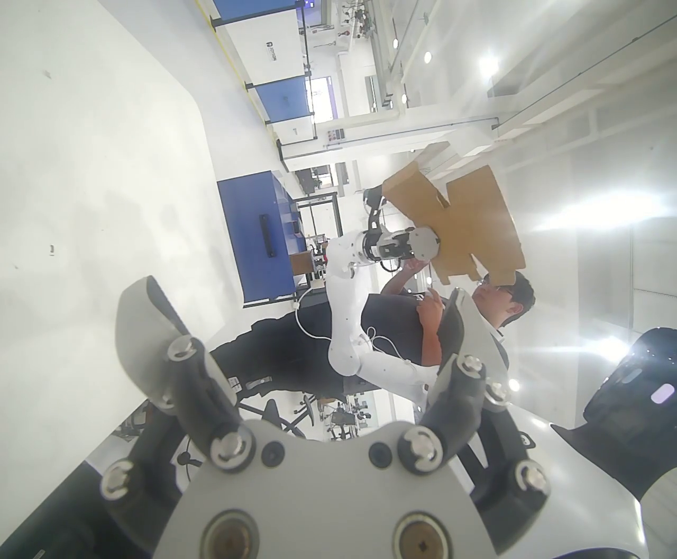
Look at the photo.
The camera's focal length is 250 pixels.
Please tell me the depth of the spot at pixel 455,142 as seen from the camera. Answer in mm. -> 5715 mm
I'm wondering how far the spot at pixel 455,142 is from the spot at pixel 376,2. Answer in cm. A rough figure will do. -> 339 cm
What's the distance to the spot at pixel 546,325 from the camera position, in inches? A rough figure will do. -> 186 in
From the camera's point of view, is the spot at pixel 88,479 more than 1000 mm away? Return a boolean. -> false
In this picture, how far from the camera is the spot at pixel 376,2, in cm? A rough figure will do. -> 493 cm
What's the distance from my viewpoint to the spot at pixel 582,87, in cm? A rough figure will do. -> 340 cm
